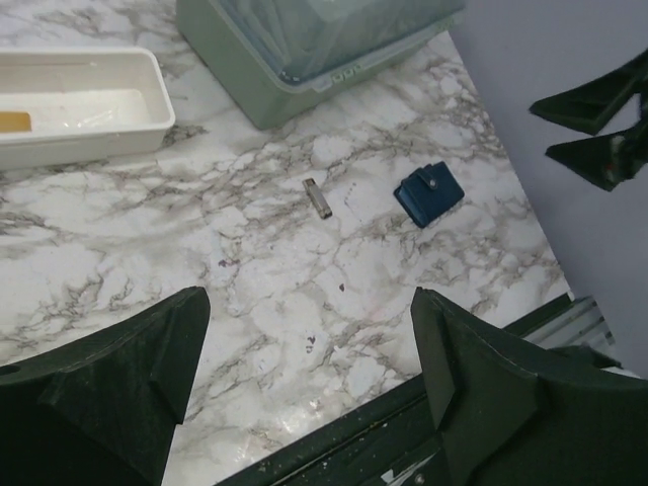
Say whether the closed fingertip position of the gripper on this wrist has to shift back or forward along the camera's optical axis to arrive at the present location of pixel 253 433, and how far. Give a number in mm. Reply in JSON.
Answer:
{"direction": "forward", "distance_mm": 258}

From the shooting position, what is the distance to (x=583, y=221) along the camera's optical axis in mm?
701

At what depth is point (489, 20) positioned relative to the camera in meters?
0.756

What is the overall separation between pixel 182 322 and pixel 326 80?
39.2 cm

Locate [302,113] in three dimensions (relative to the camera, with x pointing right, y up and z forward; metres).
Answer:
(-0.036, 0.192, 0.567)

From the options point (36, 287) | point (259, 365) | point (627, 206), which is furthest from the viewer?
point (627, 206)

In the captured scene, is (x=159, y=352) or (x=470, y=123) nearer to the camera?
(x=159, y=352)

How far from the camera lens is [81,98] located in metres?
0.429

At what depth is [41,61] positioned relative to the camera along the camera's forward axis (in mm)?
384

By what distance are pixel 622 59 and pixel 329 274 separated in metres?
0.558

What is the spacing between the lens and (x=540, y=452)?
65 millimetres

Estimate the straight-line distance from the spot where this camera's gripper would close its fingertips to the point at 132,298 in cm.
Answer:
31.3

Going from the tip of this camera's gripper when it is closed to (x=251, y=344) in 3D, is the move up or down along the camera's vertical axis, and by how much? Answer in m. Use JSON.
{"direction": "down", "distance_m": 0.087}

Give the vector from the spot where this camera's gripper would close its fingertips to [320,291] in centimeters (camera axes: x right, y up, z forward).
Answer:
(-0.2, -3.5, 34.3)

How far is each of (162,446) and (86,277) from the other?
1.091 ft

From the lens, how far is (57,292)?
0.369m

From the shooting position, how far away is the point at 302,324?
0.468m

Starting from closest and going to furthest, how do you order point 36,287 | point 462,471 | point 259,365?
point 462,471
point 36,287
point 259,365

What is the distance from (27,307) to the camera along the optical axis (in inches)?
14.01

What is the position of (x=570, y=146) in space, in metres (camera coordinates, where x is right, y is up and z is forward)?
(0.291, 0.122, 0.470)

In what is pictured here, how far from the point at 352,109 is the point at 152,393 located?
0.575m

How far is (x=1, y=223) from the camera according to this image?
0.367m

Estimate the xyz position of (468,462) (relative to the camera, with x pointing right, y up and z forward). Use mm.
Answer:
(35, -53, 97)

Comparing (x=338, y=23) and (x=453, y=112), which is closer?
(x=338, y=23)

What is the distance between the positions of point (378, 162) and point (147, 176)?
0.326 metres

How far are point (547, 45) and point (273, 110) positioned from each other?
1.720 ft

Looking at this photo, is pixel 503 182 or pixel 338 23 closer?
pixel 338 23
